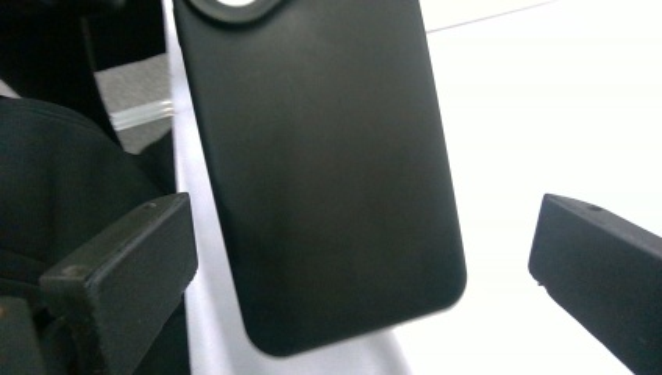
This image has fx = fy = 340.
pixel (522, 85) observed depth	27.3 cm.
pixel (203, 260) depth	20.6 cm.
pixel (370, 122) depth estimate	10.9 cm.
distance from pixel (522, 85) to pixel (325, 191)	24.3 cm.
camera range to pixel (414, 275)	11.2 cm.
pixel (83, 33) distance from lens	34.3 cm.
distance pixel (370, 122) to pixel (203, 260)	14.7 cm.
